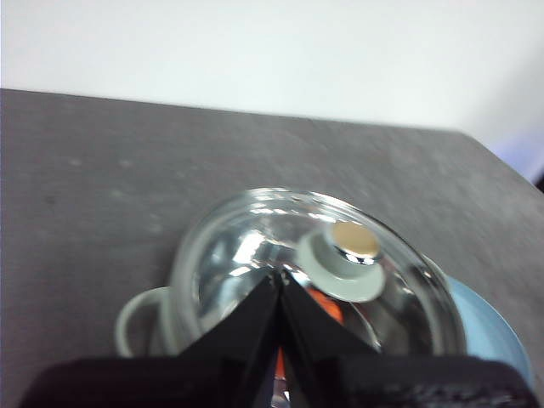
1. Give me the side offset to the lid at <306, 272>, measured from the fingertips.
Something like 2.0cm to the right.
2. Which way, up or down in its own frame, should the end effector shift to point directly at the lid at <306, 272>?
It's down.
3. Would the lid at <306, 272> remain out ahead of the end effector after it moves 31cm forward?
No
